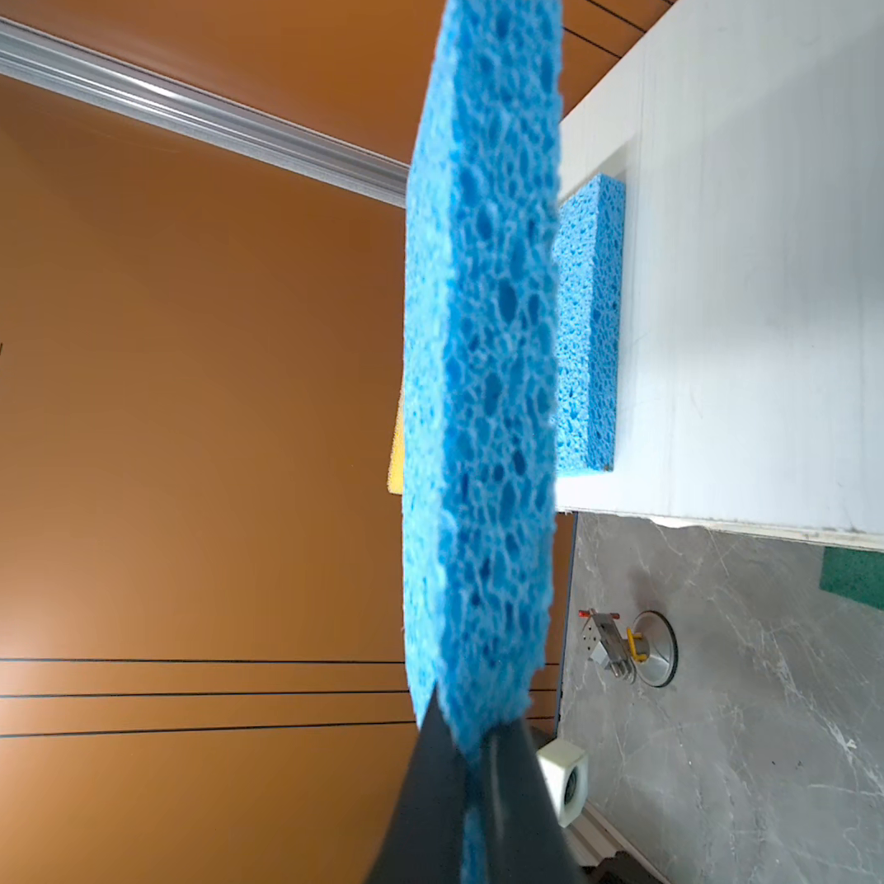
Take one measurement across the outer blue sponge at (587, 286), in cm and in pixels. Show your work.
Real size ≈ 11.6 cm
Edge pixels: (582, 472), (590, 180)
Size in pixels = √((590 - 582)² + (472 - 180)²) = 292 px
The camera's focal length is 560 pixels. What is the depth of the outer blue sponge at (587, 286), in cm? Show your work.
Depth = focal length · real size / size in pixels = 560 · 11.6 / 292 = 22.2 cm
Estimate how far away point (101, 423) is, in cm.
65.1
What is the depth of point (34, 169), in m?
0.646
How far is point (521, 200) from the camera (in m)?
0.071
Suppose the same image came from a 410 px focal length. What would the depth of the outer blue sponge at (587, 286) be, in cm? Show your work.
Depth = focal length · real size / size in pixels = 410 · 11.6 / 292 = 16.3 cm
